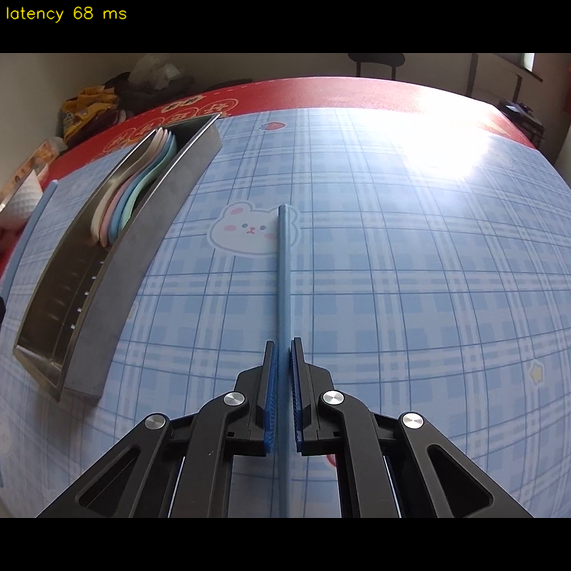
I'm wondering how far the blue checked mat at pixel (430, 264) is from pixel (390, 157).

0.126 m

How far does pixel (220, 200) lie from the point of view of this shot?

0.196 m

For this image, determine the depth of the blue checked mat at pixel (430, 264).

0.143 m

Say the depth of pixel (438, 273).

0.140 m

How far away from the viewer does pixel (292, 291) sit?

0.146 m

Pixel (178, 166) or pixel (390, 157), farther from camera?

Pixel (390, 157)

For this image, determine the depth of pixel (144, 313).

0.151 m

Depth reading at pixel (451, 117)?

0.262 m

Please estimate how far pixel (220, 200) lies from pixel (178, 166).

0.047 m

